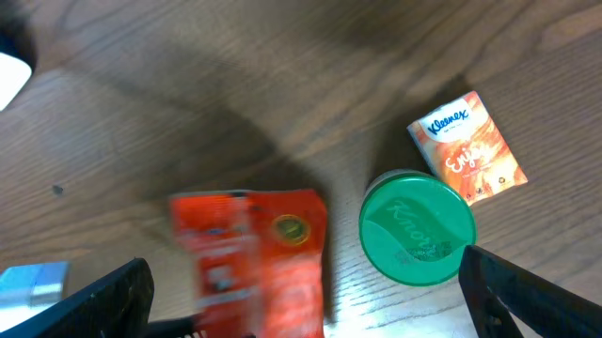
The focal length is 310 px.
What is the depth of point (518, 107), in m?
0.234
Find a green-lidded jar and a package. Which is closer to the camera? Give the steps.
Green-lidded jar: at (417, 220), depth ≈ 17.6 cm
Package: at (458, 140), depth ≈ 21.5 cm
Depths: 17.6 < 21.5
Closer to the camera: green-lidded jar
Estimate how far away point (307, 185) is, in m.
0.278
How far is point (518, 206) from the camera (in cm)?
23.6
